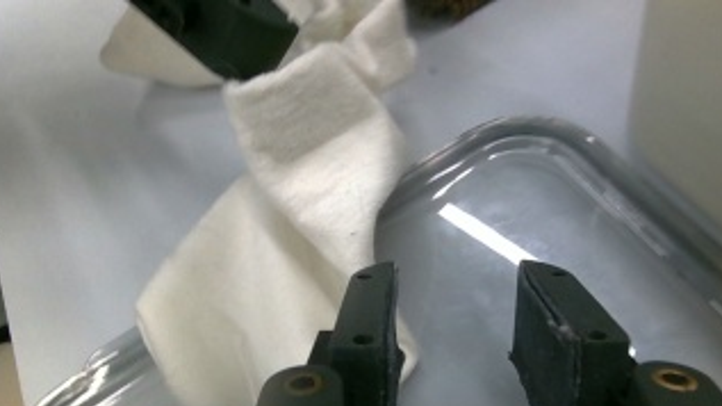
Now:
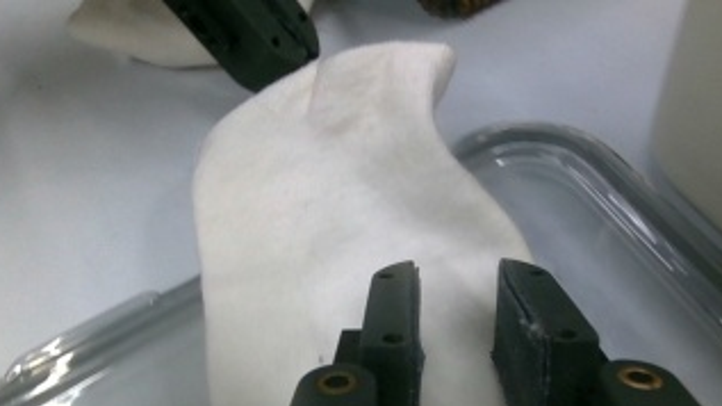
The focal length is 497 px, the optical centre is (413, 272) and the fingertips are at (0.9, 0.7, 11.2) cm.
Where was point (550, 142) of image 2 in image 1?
[538, 134]
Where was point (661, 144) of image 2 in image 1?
[638, 132]
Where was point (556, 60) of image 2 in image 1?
[541, 55]
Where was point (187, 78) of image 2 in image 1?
[206, 98]
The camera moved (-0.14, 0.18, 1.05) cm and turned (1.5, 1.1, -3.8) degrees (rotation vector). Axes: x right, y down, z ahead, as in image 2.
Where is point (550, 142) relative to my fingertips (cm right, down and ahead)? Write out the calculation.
Match in image 1: (538, 134)
Lens distortion: small
Corrected for the turn = (538, 134) rotated by (-1.5, -1.1, 3.8) degrees = (535, 157)
Disparity in x = 535 - 550 = -15 px
Pixels from centre = 535 - 413 = 122 px
Depth = (focal length × move right - pixels from centre × move ahead) / disparity = (497 × (-0.14) - 122 × 1.05) / (-15) = (-69.58 - 128.1) / (-15) = -197.68 / (-15) = 13.2 cm
Right of the camera = (x - centre x) × depth / focal length = (550 - 413) × 13.2 / 497 = 3.6 cm
Down from the camera = (y - centre y) × depth / focal length = (142 - 272) × 13.2 / 497 = -3.5 cm
From the fingertips = (right, down, depth) - fingertips = (3.6, -3.5, 13.2) - (0.9, 0.7, 11.2) = (2.7, -4.2, 2.0) cm
Is that point where the fingertips would close? no
